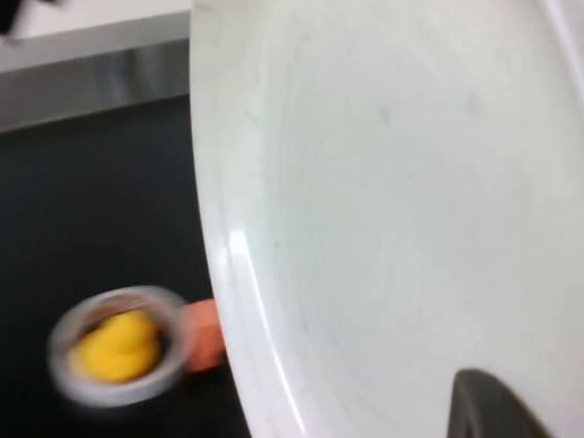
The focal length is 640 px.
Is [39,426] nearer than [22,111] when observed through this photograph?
Yes

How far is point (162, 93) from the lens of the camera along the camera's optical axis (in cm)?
71.8

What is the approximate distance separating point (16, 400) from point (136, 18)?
484 mm

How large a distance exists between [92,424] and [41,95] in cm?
39.3

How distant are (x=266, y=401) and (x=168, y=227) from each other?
1.189 feet

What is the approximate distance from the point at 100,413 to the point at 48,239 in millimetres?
171

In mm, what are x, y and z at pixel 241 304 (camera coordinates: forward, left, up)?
(232, 19, -31)

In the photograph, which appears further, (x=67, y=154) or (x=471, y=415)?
(x=67, y=154)

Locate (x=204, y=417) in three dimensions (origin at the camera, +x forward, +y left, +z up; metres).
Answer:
(0.441, 0.061, -0.139)

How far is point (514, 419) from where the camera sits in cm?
9.6

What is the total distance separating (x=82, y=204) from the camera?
0.571m

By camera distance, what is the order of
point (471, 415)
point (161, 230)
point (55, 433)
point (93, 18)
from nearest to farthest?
point (471, 415) → point (55, 433) → point (161, 230) → point (93, 18)

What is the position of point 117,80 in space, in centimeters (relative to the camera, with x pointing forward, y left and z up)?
(72.3, 19.5, 15.5)

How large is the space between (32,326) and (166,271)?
4.36 inches

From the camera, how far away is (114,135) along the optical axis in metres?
0.647

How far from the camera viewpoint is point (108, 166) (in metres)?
0.612

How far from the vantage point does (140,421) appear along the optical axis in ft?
1.427

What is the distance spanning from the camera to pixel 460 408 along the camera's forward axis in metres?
0.108

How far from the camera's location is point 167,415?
0.440m

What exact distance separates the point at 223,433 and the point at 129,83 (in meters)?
0.436

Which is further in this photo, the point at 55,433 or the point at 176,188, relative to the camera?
the point at 176,188

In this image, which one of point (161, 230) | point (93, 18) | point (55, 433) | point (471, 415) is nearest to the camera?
point (471, 415)

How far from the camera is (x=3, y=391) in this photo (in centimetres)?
43.8
